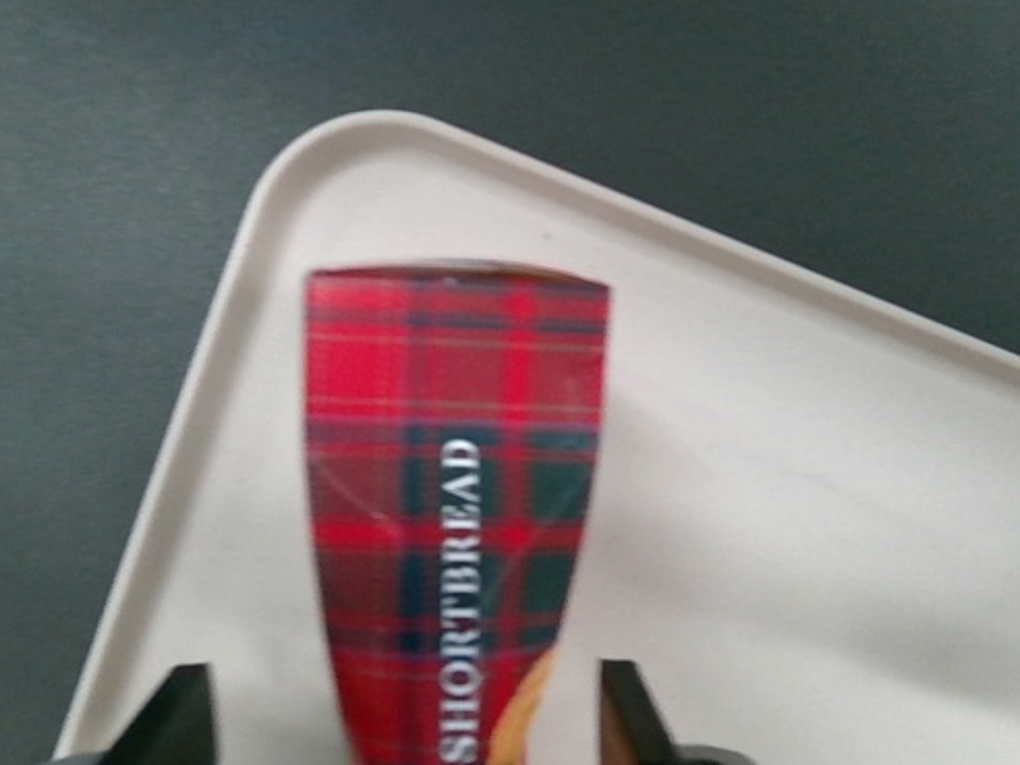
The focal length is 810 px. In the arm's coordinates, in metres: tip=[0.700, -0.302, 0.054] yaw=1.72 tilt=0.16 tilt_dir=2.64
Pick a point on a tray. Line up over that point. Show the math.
Tray: pixel (851, 550)
Going straight down, the gripper lands at: (398, 678)
Gap right in the picture ≈ 0.123 m
Gap up in the picture ≈ 0.015 m
Picture right, in the arm's axes = (cos(yaw), sin(yaw)) = (cos(1.72), sin(1.72)) = (-0.149, 0.989)
Picture up, in the arm's axes = (-sin(yaw), cos(yaw)) = (-0.989, -0.149)
Move = gap right × picture right + gap up × picture up = 0.123 × (-0.149, 0.989) + 0.015 × (-0.989, -0.149) = (-0.033, 0.119) m
New position = tip + move = (0.700, -0.302) + (-0.033, 0.119) = (0.667, -0.183) m
Distance to move = √((-0.033)² + 0.119²) = 0.123 m
Lined up already (within 0.02 m)? 0.123 ≥ 0.02, so no
